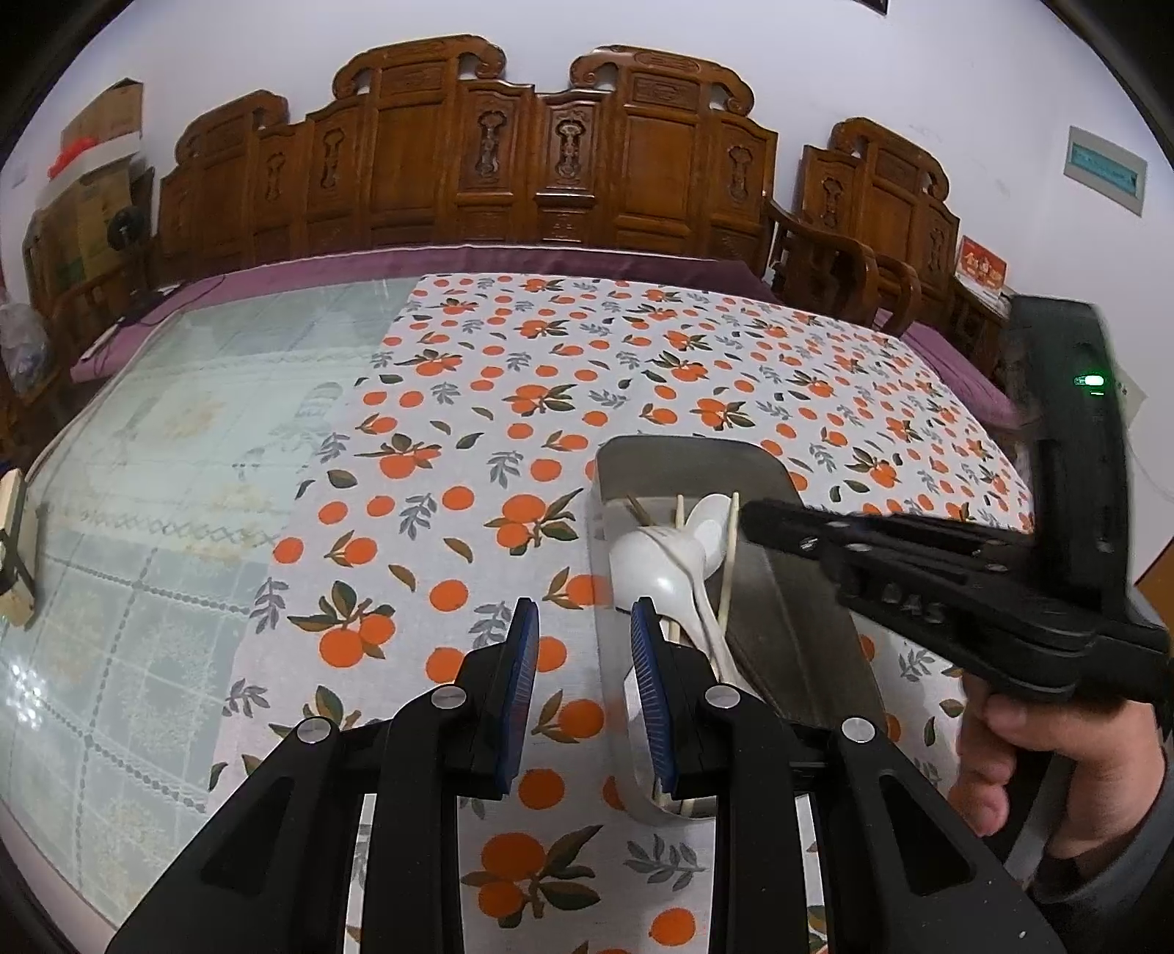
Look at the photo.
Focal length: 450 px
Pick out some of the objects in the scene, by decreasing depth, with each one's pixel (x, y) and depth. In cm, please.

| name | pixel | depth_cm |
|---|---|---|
| carved wooden armchair | [872, 186] | 96.3 |
| carved wooden armchair | [817, 268] | 82.7 |
| orange print tablecloth | [450, 485] | 29.8 |
| white spoon | [683, 550] | 24.3 |
| gray metal tray | [788, 635] | 24.2 |
| white spoon | [640, 566] | 23.7 |

